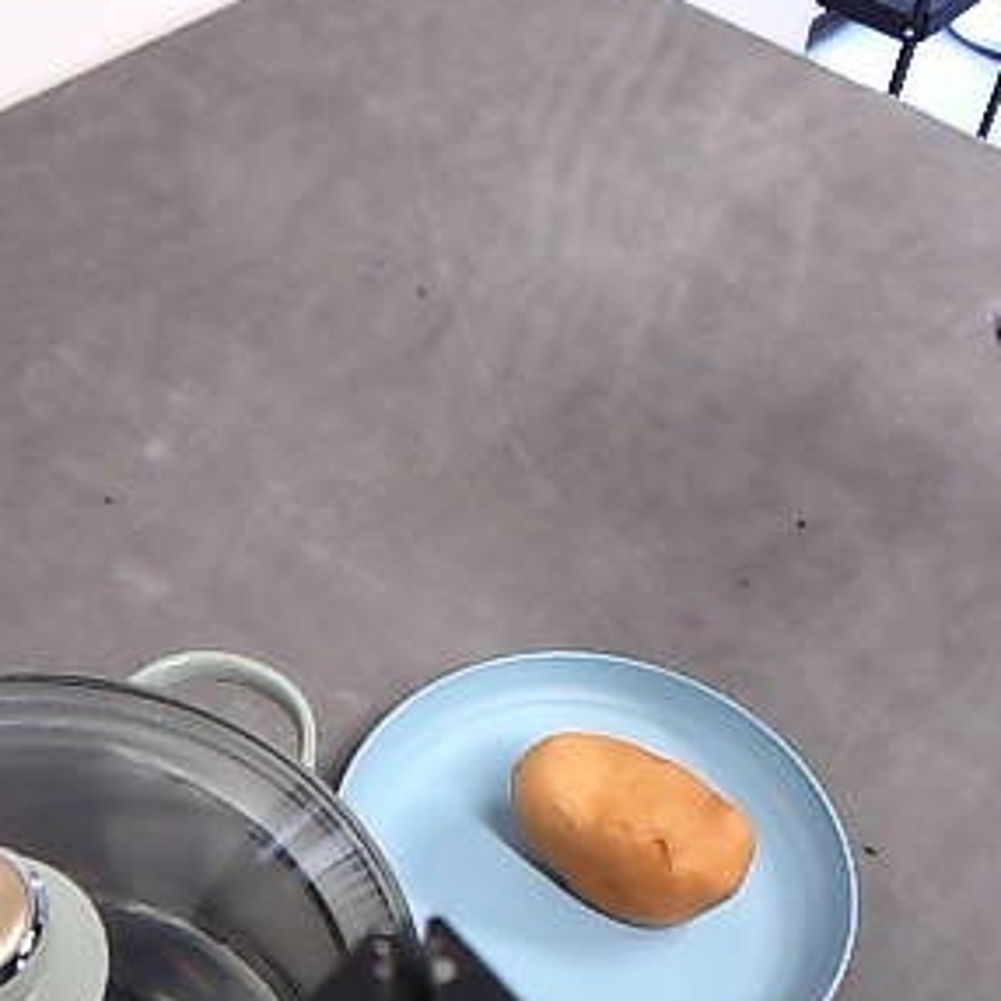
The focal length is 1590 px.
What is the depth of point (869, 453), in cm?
80.6
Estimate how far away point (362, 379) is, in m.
0.825
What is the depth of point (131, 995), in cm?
51.2
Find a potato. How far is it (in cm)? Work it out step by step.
Location: (621, 824)
Endpoints: (513, 774), (738, 887)
Size in the image = sqrt((738 - 513)**2 + (887 - 774)**2) = 252 px
True size ~ 9.3 cm
Depth = focal length * true size / size in the image = 1590 * 9.3 / 252 = 58.7 cm
